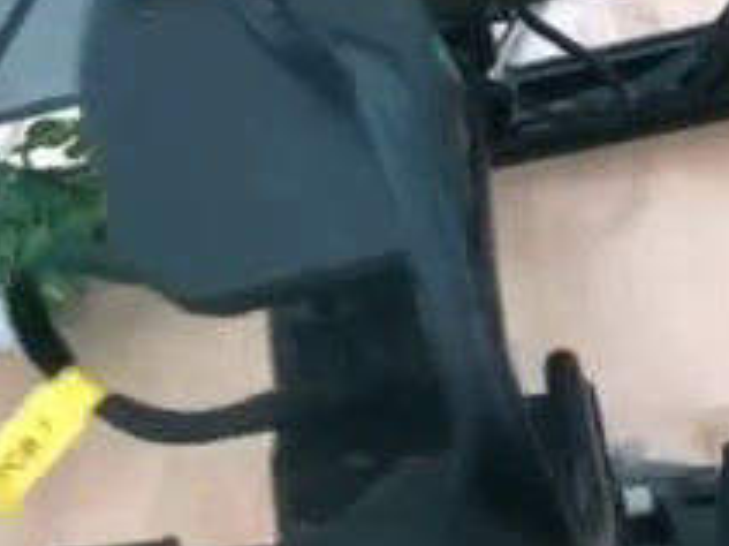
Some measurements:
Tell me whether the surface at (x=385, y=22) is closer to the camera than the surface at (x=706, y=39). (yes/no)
Yes.
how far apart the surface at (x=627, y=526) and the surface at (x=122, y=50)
roughly 15.4 centimetres
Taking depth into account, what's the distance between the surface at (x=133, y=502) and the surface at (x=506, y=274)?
~21.6 centimetres
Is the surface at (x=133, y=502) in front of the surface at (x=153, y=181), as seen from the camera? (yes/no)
No.
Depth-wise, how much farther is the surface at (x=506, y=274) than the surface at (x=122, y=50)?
39.6 centimetres behind.
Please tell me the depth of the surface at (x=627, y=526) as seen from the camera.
I'd estimate 25.4 centimetres.
